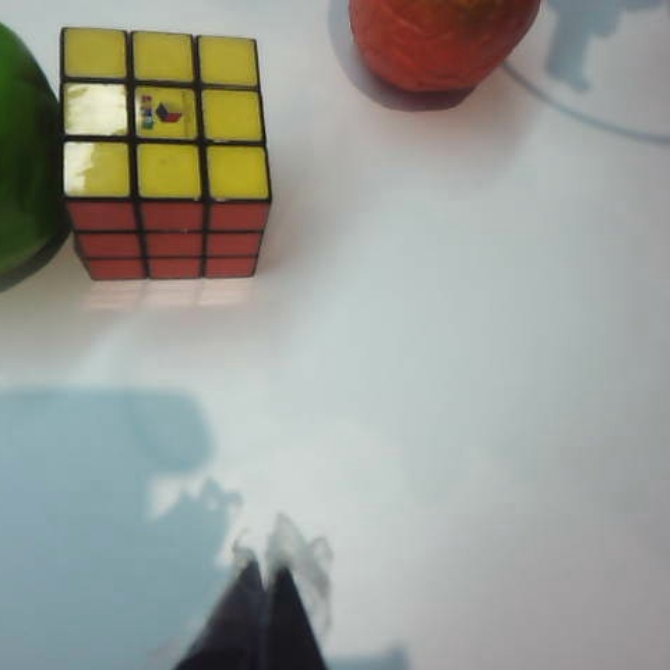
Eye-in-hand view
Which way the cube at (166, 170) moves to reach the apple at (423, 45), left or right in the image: right.
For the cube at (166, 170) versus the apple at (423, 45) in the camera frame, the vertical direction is down.
